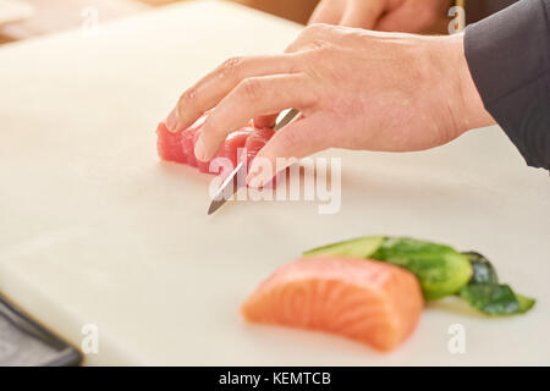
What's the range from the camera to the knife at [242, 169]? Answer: 80.7 cm
